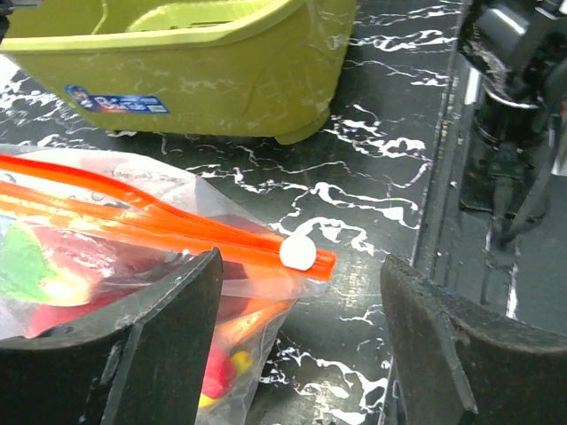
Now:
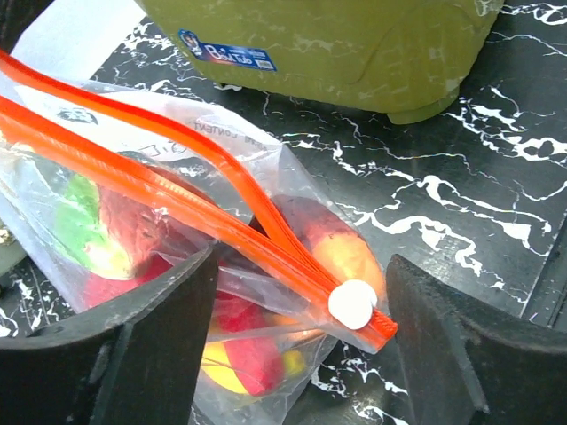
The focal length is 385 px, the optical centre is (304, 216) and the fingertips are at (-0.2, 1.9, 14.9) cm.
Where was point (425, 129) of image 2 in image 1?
[309, 146]
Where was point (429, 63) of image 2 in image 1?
[300, 91]
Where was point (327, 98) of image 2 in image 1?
[220, 130]
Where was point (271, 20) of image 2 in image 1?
[153, 67]
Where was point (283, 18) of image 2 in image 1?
[165, 63]
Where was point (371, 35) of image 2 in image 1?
[247, 73]
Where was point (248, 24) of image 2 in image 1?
[133, 72]
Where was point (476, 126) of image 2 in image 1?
[348, 137]
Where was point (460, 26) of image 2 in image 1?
[316, 59]
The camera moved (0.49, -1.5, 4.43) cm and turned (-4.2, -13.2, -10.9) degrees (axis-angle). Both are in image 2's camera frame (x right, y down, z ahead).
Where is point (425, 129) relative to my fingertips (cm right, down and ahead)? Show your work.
Same point in image 1: (309, 146)
Lens distortion: small
Without the rotation = (309, 146) rotated by (4.2, 13.2, 10.9) degrees = (417, 125)
Shift in x = 417 - 425 = -8 px, too small to triangulate
Depth by eye ≈ 35.5 cm
Right of the camera = (x - centre x) × depth / focal length = (425 - 304) × 35.5 / 385 = 11.2 cm
Down from the camera = (y - centre y) × depth / focal length = (129 - 216) × 35.5 / 385 = -8.0 cm
From the fingertips = (right, down, depth) - fingertips = (11.2, -8.0, 35.5) - (-0.2, 1.9, 14.9) = (11.4, -9.9, 20.6) cm
Between the fingers? no
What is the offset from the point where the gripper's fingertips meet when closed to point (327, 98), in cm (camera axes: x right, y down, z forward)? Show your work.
Same point in image 1: (220, 130)
Lens distortion: small
Without the rotation = (220, 130) rotated by (4.2, 13.2, 10.9) degrees = (329, 96)
Shift in x = 329 - 327 = 2 px, too small to triangulate
Depth by eye ≈ 37.0 cm
Right of the camera = (x - centre x) × depth / focal length = (327 - 304) × 37.0 / 385 = 2.2 cm
Down from the camera = (y - centre y) × depth / focal length = (98 - 216) × 37.0 / 385 = -11.3 cm
From the fingertips = (right, down, depth) - fingertips = (2.2, -11.3, 37.0) - (-0.2, 1.9, 14.9) = (2.4, -13.2, 22.1) cm
Between the fingers? no
